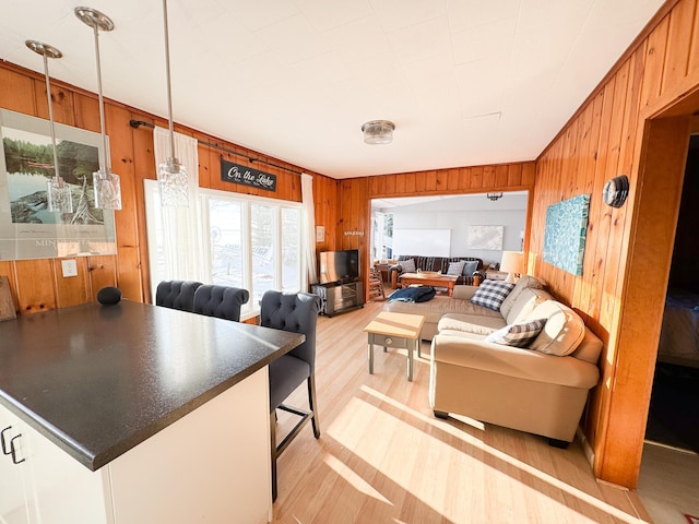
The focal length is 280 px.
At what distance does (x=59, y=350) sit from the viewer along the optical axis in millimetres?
1244

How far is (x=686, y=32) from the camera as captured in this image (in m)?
1.19

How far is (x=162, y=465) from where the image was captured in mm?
877

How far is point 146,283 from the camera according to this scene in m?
2.57

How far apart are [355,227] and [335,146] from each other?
7.19 ft

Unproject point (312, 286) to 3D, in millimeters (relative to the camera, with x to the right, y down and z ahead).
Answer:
(-631, 424, 4828)

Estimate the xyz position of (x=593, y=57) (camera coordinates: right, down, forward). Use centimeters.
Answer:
(148, -124, 170)

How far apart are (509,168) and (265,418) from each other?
4599mm

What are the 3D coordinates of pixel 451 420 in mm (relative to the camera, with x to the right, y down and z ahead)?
(788, 1226, 2160)

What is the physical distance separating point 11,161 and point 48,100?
48 cm

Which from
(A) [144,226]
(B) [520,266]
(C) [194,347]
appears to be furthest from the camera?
(B) [520,266]

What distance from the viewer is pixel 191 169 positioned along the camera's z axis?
2.85 m

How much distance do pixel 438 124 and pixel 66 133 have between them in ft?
10.0

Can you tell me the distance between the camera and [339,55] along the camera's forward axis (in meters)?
1.69

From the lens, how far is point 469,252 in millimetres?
8094

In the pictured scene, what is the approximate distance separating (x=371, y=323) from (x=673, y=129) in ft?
7.99

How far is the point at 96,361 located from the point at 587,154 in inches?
132

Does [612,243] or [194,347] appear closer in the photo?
[194,347]

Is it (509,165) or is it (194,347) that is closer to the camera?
(194,347)

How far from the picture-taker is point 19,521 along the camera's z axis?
1.07m

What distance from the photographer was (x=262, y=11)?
137 cm

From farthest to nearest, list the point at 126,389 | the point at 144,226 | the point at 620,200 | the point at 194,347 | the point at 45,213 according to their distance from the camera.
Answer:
the point at 144,226 → the point at 45,213 → the point at 620,200 → the point at 194,347 → the point at 126,389

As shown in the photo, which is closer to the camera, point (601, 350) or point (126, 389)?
point (126, 389)
